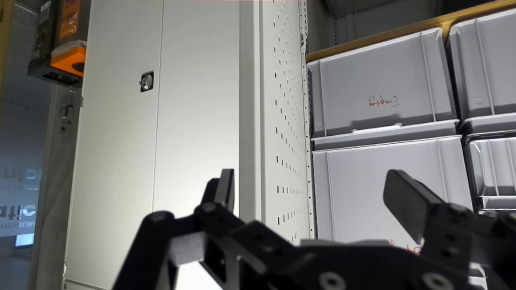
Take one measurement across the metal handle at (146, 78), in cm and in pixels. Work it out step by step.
True size ≈ 9.6 cm
Edges: (146, 91), (147, 71)
Size in the image = √((147 - 146)² + (91 - 71)²) = 20 px
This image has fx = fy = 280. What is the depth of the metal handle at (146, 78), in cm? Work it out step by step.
Distance = focal length × true size / size in the image = 280 × 9.6 / 20 = 134.4 cm
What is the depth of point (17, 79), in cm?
212.0
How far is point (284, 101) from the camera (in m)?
0.425
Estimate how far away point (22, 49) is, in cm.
214.0
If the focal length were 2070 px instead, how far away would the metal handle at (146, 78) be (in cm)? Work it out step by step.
Distance = focal length × true size / size in the image = 2070 × 9.6 / 20 = 993.6 cm
